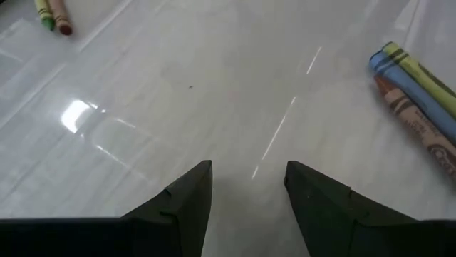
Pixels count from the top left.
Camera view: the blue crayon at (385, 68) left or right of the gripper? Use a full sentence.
Relative to the end effector, the blue crayon at (385, 68) falls on the right.

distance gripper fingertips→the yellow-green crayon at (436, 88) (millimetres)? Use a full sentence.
The separation between the fingertips and the yellow-green crayon at (436, 88) measures 102mm.

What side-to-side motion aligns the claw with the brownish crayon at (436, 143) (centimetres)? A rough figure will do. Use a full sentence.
Measured left/right from the fingertips, the brownish crayon at (436, 143) sits 8cm to the right.

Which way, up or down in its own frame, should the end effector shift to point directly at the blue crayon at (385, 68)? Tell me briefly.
Shift up.

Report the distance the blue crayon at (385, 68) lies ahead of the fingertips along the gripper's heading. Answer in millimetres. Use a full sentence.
The approach-axis offset between the TCP and the blue crayon at (385, 68) is 31mm.

